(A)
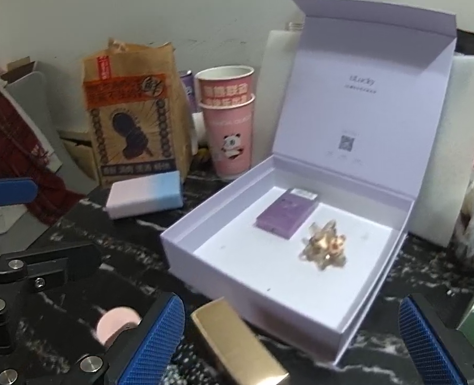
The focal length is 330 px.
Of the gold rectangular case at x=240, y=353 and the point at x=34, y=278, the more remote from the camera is the gold rectangular case at x=240, y=353.
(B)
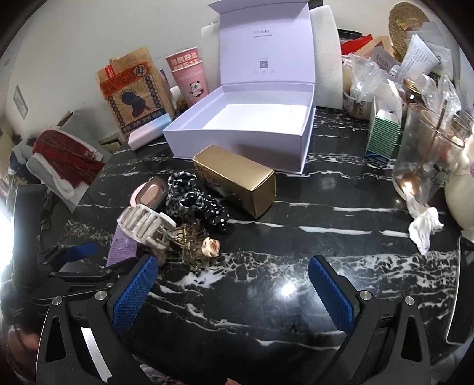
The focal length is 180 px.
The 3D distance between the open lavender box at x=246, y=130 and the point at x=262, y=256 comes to 6 inches.
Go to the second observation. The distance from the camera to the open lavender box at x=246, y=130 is 8 inches.
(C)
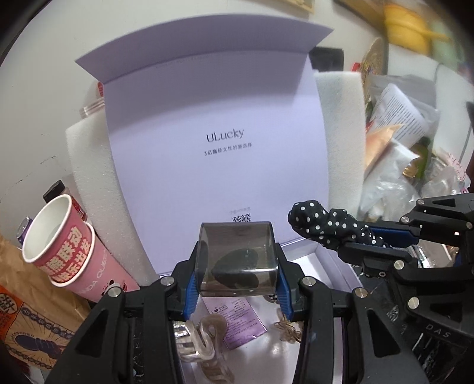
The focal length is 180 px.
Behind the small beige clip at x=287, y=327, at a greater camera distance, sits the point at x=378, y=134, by 2 inches.
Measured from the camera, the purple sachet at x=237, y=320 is 7 inches away.
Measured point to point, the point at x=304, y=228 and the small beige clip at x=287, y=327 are 5 inches apart.
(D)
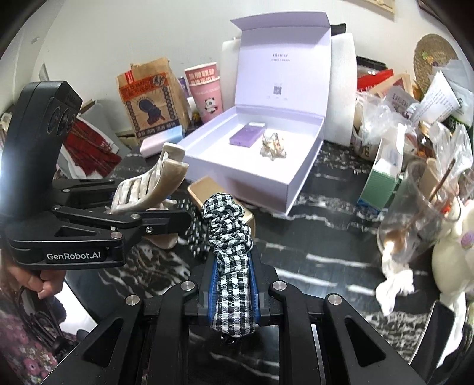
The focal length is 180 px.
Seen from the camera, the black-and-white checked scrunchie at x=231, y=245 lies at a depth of 4 inches.
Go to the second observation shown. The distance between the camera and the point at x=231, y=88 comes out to 15 inches.
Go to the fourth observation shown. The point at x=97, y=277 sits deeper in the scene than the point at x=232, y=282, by 5 inches.
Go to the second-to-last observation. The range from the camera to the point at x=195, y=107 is 6 inches.
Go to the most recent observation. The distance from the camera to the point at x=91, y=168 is 30 inches.
